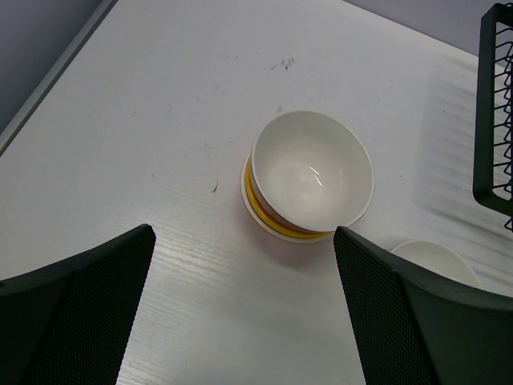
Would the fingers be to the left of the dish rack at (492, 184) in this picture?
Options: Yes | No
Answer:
Yes
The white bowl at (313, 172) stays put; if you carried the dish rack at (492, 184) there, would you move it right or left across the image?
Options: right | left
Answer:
left
